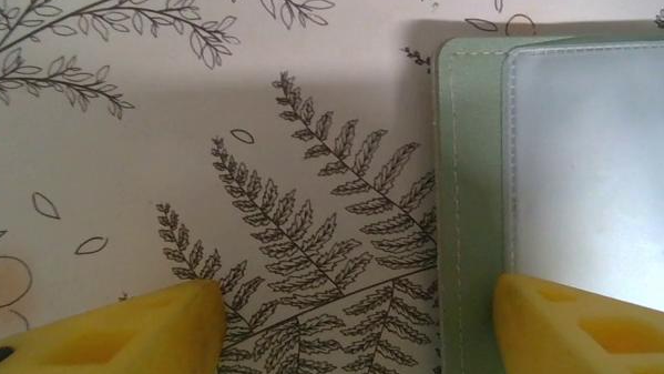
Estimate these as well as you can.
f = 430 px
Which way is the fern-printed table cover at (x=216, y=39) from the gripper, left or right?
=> left
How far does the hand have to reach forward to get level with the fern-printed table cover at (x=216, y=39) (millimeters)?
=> 22
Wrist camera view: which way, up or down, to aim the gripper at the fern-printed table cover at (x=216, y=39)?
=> up
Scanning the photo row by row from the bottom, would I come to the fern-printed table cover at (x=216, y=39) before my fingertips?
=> no
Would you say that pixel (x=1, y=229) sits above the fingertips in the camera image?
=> yes
